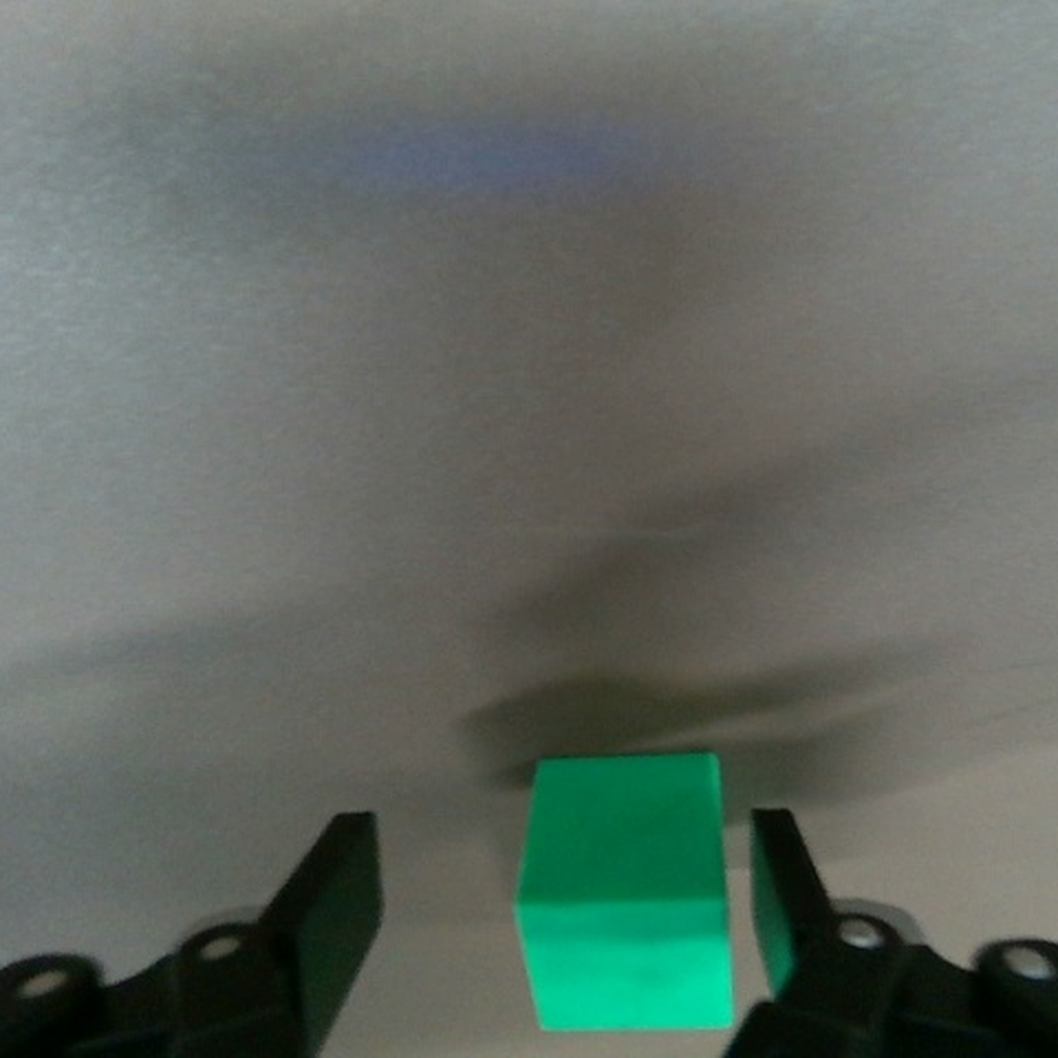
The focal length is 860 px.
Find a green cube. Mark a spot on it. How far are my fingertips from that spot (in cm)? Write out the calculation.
Where the fingertips would meet: at (564, 843), depth: about 16.4 cm
Green cube: at (622, 891), depth: about 14.2 cm
Forward = object depth - fingertip depth = 14.2 - 16.4 = -2.2 cm
Right of the fingertips: about 1.1 cm
Down from the fingertips: about 0.0 cm
Total distance = sqrt(forward^2 + right^2 + down^2) = sqrt((-2.2)^2 + 1.1^2 + 0.0^2) = 2.5 cm
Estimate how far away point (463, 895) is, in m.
0.189
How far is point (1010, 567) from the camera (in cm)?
14.4
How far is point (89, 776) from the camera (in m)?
0.175
